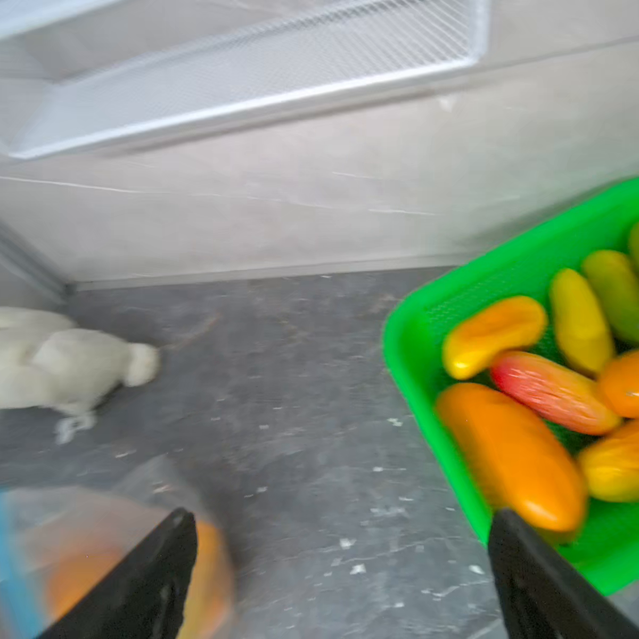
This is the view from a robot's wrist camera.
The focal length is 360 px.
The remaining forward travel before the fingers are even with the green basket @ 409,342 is 26.1 centimetres.
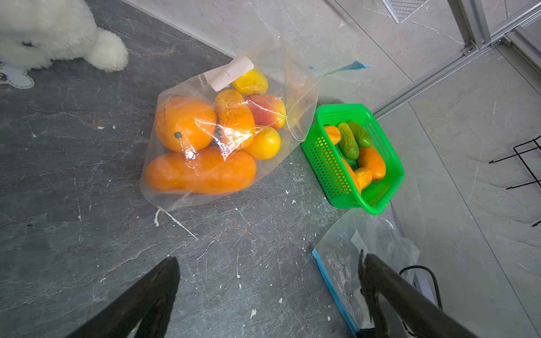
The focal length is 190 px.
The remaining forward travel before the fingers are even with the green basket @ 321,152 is 34.7 centimetres.
